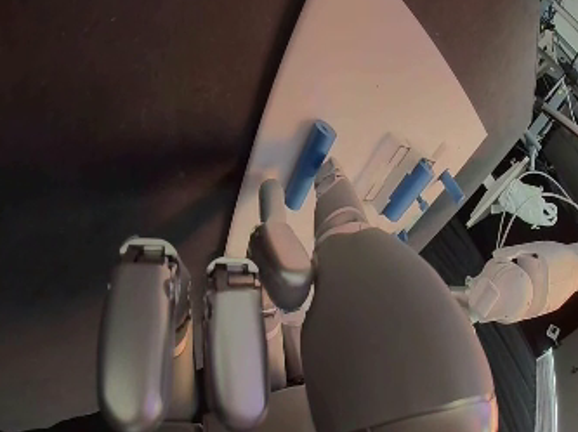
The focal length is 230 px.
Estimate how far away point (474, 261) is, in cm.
202.2
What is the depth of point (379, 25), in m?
0.10
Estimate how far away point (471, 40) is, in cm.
14.2
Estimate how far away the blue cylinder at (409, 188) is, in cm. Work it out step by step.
Actual span ≈ 5.9 cm
Opposite edges: (387, 215), (430, 163)
Span in the image = sqrt((430 - 387)^2 + (215 - 163)^2) = 67 px
Distance from the camera = focal length * actual span / span in the image = 230 * 5.9 / 67 = 20.3 cm
